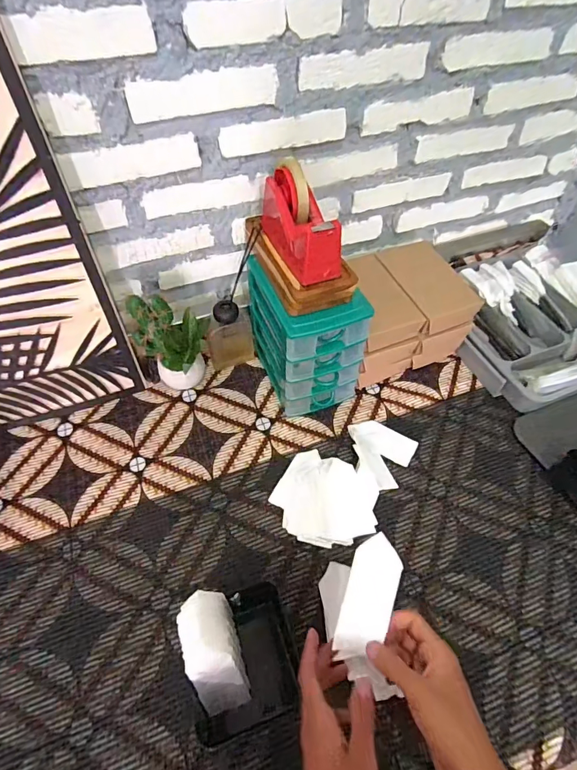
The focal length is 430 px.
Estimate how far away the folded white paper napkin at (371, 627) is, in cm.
41.0
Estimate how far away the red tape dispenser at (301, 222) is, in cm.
58.3
